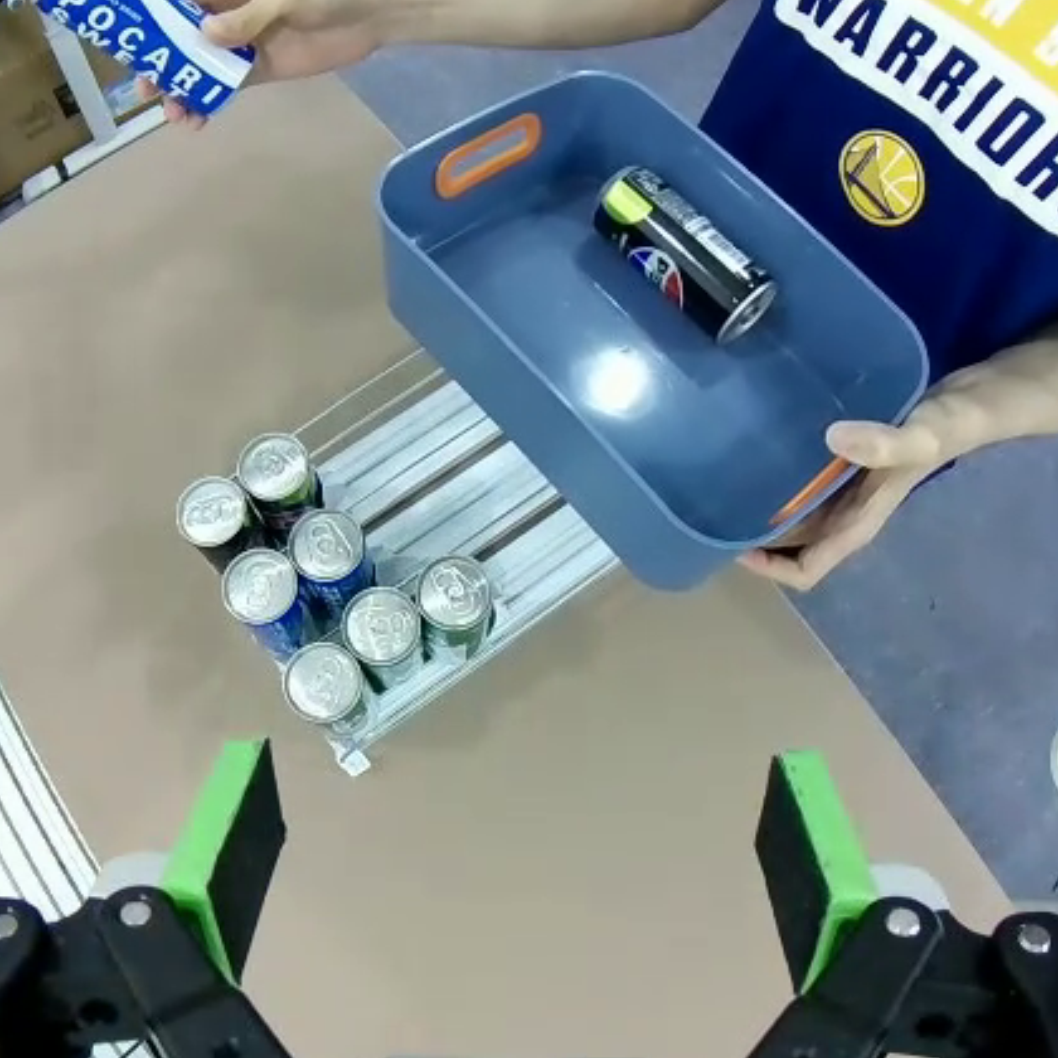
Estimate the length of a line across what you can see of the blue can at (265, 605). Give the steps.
Physical size: about 4.6 cm
Opposite edges: (247, 623), (296, 575)
Size in the image = sqrt((296 - 247)^2 + (623 - 575)^2) = 69 px
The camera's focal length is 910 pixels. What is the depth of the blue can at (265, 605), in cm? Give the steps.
Distance = focal length * physical size / size in the image = 910 * 4.6 / 69 = 60.7 cm
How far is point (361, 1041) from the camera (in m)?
0.62
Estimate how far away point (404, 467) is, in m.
0.77
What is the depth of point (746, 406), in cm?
52.9
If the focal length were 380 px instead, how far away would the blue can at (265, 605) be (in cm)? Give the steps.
Distance = focal length * physical size / size in the image = 380 * 4.6 / 69 = 25.3 cm
